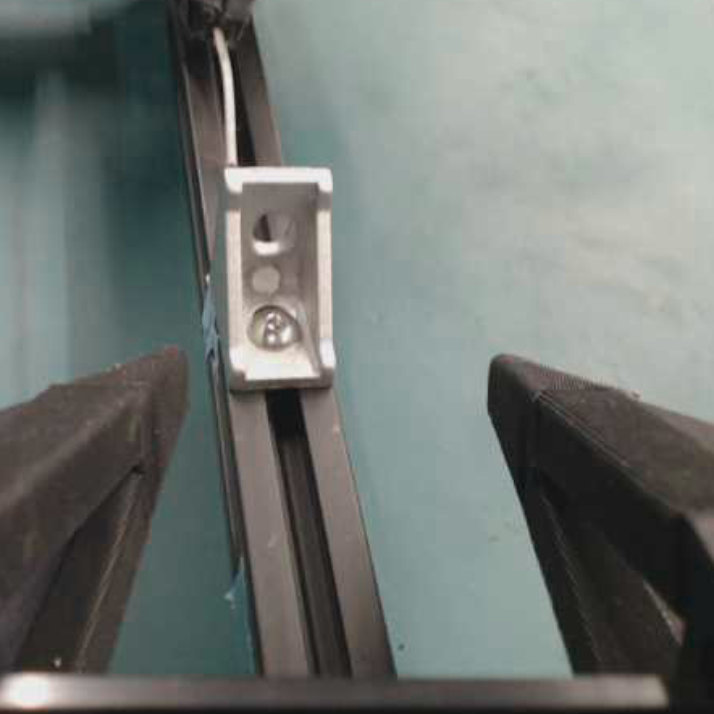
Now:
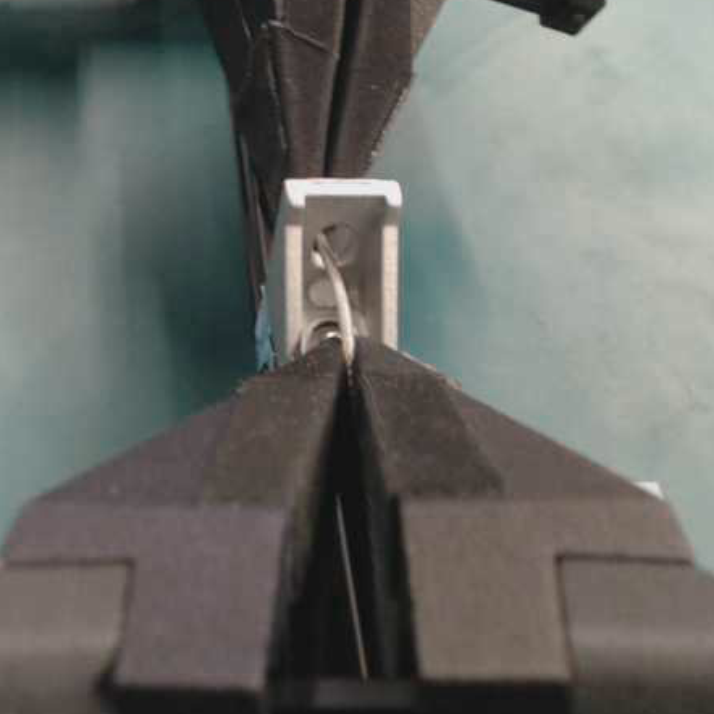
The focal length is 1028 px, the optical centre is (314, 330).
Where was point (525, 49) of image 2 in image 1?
[466, 73]
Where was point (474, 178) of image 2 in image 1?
[414, 189]
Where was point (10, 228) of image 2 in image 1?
out of view
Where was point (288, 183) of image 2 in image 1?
[227, 171]
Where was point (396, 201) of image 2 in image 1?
[328, 187]
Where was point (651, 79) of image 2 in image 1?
[583, 98]
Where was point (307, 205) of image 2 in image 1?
[244, 192]
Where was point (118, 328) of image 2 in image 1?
[73, 329]
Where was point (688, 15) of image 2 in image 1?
[618, 39]
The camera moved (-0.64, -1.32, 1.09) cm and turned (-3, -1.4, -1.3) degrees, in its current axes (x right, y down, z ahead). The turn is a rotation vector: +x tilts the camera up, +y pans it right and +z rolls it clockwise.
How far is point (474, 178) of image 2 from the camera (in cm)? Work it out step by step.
In image 1: (414, 189)
Lens distortion: small
With the camera's turn undone = (414, 189) rotated by (3, 1.4, 1.3) degrees = (444, 136)
Parallax in y = 136 - 178 = -42 px
Pixels from centre = 136 - 330 = -194 px
Depth = (focal length · move down - pixels from centre · move ahead) / parallax = (1028 · (-1.32) - (-194) · 1.09) / (-42) = (-1356.96 - (-211.46)) / (-42) = -1145.5 / (-42) = 27.3 cm
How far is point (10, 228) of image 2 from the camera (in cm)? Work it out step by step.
In image 1: out of view, so can't triangulate
Depth by eye ≈ 23.5 cm
